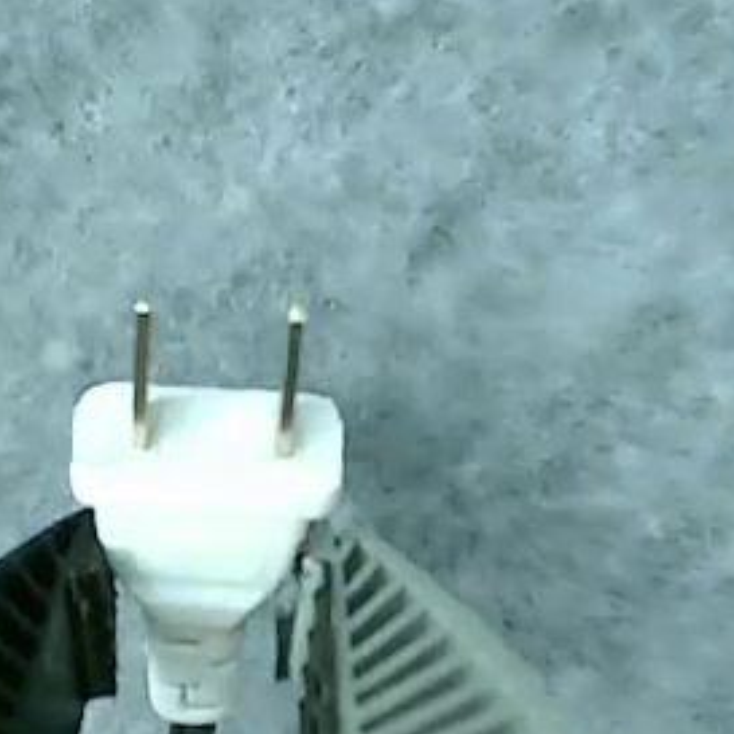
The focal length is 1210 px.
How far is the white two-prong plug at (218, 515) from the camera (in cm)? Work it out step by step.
True size ≈ 2.2 cm
Opposite edges: (94, 513), (320, 517)
Size in pixels = √((320 - 94)² + (517 - 513)²) = 226 px
Distance = focal length · true size / size in pixels = 1210 · 2.2 / 226 = 11.8 cm
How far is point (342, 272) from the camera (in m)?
0.140
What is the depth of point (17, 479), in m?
0.153
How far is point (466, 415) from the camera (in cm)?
14.3
